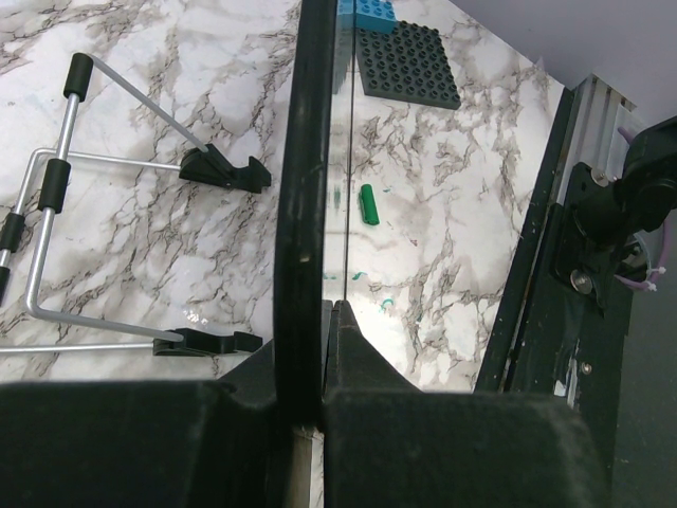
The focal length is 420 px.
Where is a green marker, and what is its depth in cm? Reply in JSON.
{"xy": [370, 216], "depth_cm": 39.5}
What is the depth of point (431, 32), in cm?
54.6
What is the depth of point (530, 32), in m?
0.616
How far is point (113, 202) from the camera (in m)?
0.323
